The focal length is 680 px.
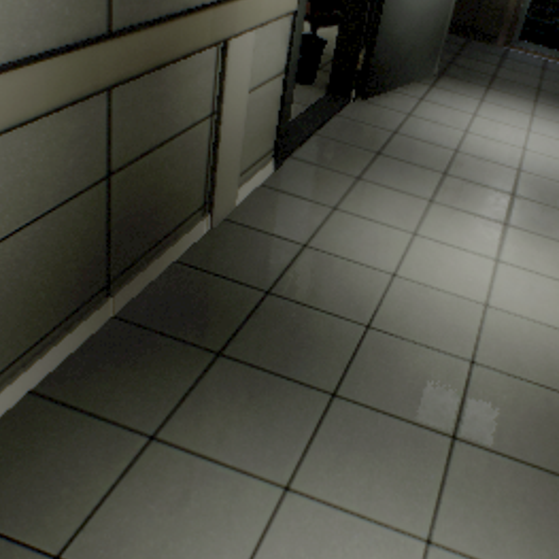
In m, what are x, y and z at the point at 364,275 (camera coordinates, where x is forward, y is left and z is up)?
(3.47, -0.46, 0.03)

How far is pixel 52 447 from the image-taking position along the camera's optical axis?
7.83 feet

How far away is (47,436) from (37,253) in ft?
2.00

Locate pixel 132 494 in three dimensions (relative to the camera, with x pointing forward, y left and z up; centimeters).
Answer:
(226, 44, -67)

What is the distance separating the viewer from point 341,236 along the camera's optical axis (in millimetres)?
3764

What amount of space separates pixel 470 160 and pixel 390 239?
1564 millimetres

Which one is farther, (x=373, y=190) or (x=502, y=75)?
(x=502, y=75)

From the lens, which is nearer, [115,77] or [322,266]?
[115,77]

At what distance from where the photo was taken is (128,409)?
256cm

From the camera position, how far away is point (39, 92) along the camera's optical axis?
79.8 inches

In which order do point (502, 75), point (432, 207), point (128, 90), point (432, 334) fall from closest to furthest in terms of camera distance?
point (128, 90), point (432, 334), point (432, 207), point (502, 75)

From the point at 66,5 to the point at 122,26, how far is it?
0.30m

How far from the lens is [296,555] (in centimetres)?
213

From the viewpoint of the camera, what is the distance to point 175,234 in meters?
3.32

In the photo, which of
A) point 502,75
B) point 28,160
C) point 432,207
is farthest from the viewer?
point 502,75

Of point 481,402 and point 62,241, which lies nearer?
point 62,241

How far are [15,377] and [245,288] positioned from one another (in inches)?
43.3

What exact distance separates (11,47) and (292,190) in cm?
235

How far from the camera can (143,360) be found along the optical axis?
277cm

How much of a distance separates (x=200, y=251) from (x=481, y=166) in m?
2.48

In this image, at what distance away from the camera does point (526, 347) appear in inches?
123

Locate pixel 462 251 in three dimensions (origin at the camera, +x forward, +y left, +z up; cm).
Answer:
(380, -107, 16)

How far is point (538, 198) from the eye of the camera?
15.0 feet
